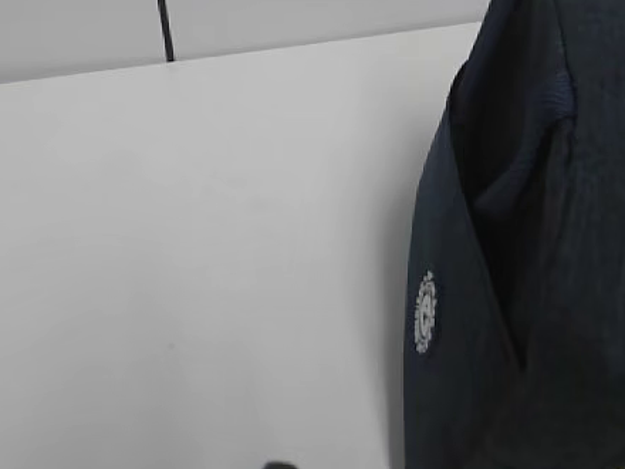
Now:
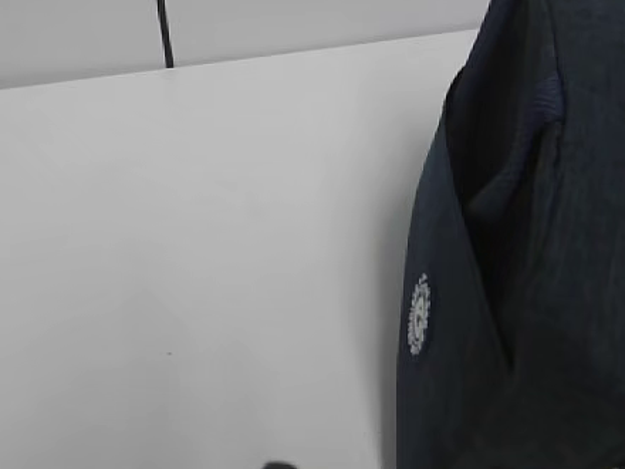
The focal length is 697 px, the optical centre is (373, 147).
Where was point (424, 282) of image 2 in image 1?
[429, 280]
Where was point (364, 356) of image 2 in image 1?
[369, 352]
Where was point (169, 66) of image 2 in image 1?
[170, 59]
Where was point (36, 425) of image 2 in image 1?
[40, 424]
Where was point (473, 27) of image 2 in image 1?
[474, 21]
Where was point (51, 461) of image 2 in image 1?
[57, 460]
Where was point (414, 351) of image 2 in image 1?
[420, 350]
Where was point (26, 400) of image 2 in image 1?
[30, 398]
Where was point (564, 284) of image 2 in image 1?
[576, 283]
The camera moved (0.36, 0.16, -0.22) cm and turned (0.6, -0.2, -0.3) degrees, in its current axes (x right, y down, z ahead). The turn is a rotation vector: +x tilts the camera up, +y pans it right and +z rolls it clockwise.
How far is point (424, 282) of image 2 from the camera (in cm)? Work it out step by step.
Same point in image 1: (429, 280)
Lens distortion: small
Corrected for the turn = (429, 280) rotated by (-0.6, 0.2, 0.3) degrees = (431, 288)
Shift in x = 431 − 424 = 7 px, too small to triangulate
Depth by eye ≈ 30.4 cm
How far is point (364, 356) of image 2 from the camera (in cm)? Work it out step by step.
Same point in image 1: (369, 352)
Lens distortion: small
Corrected for the turn = (369, 352) rotated by (-0.6, 0.2, 0.3) degrees = (370, 360)
Shift in x = 370 − 364 = 6 px, too small to triangulate
Depth by eye ≈ 36.0 cm
